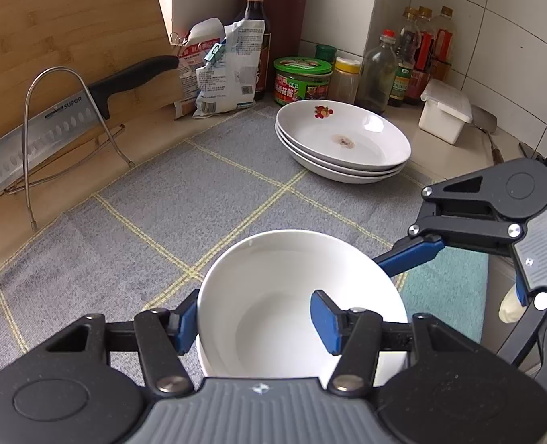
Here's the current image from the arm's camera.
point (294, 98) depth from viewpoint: 48.5cm.
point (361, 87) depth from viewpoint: 52.0cm.
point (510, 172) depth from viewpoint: 12.5cm.
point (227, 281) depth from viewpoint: 15.2cm.
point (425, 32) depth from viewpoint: 51.7cm.
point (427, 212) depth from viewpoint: 16.2cm.
